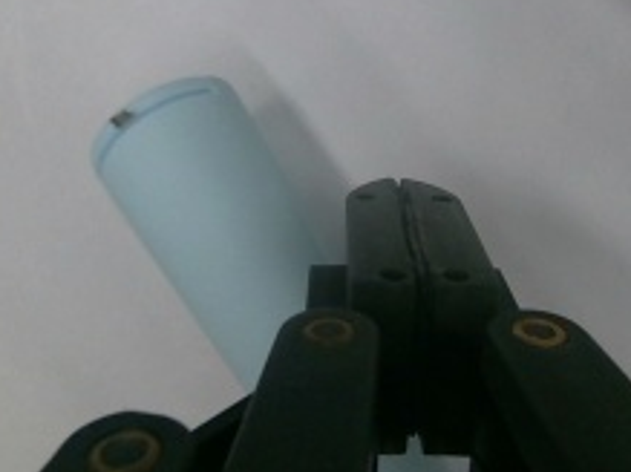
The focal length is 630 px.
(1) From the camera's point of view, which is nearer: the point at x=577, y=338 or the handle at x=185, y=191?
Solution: It's the point at x=577, y=338.
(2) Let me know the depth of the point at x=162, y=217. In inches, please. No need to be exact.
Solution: About 5 in from the camera.
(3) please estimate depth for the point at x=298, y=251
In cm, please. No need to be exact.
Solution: 10 cm or so.
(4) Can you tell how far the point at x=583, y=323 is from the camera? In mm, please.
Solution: About 121 mm from the camera.
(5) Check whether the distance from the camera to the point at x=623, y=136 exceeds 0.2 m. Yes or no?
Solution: no
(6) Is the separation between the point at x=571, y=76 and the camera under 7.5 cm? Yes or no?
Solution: no
